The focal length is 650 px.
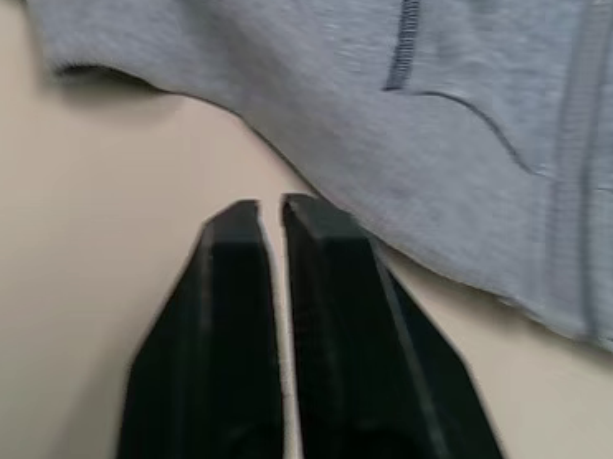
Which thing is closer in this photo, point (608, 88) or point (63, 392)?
point (63, 392)

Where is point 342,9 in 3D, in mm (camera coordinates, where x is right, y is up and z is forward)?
(10, 61, 177)

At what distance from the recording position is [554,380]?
15.0 centimetres

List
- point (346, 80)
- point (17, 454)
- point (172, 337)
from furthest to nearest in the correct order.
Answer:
point (346, 80)
point (17, 454)
point (172, 337)

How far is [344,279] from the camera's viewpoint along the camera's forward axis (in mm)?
73

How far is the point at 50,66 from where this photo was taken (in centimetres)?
14.9

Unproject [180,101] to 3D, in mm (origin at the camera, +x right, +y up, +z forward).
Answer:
(-32, 33, 165)

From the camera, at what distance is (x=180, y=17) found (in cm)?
15.7

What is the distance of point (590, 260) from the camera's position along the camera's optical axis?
155 millimetres

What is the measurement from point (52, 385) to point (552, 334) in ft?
0.35

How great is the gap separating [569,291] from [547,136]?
4.0 cm

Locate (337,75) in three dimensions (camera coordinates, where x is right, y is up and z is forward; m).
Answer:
(0.007, 0.037, 0.156)

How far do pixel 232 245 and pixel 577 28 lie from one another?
0.15 meters

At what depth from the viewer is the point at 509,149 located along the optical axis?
0.548 ft

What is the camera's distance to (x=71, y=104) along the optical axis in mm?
160

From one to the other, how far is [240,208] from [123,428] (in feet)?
0.12

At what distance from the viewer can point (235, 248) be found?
2.99 inches

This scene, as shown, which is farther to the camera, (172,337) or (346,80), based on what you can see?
(346,80)

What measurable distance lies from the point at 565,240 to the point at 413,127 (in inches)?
1.65

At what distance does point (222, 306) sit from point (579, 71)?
0.14m

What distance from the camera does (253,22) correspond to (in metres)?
0.15

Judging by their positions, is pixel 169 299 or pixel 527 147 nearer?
pixel 169 299

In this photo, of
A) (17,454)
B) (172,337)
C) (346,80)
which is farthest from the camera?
(346,80)
